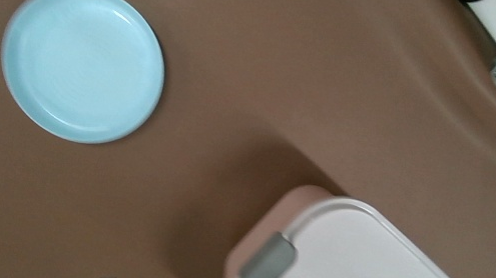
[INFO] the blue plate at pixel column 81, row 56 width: 190 millimeters
